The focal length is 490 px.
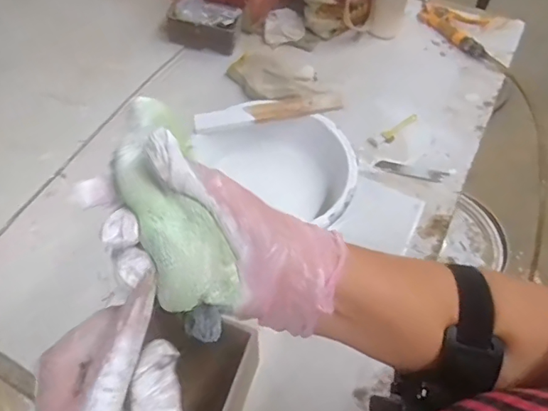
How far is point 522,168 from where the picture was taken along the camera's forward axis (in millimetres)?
1534

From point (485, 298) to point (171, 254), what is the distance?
185 millimetres

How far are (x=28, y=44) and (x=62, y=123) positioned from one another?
1.006ft

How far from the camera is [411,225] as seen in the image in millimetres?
665

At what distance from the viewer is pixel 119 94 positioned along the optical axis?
2.585ft

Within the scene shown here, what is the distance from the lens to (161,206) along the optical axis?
25.3cm

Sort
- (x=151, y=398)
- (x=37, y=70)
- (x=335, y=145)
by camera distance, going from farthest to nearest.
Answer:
(x=37, y=70)
(x=335, y=145)
(x=151, y=398)

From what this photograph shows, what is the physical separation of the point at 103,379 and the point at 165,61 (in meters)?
0.694

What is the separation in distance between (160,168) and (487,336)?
206 millimetres

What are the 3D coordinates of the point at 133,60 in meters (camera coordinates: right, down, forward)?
(-0.247, -0.256, 0.841)

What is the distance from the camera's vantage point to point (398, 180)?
0.713 metres

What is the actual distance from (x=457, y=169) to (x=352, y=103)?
0.196 metres

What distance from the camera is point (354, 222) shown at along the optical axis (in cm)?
68.4

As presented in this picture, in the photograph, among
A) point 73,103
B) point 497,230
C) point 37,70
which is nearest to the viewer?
point 73,103

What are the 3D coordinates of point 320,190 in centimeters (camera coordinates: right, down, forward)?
(6.4, -2.1, 67.6)

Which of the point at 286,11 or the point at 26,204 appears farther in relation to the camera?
the point at 286,11

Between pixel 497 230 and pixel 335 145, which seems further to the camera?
pixel 497 230

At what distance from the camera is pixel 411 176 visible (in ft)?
2.348

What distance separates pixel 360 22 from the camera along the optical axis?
90.7cm

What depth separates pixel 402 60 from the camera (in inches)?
34.36

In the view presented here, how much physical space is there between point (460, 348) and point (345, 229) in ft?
1.315

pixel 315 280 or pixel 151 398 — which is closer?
pixel 151 398

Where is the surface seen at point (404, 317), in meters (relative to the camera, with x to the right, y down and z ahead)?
(0.075, 0.064, 0.287)
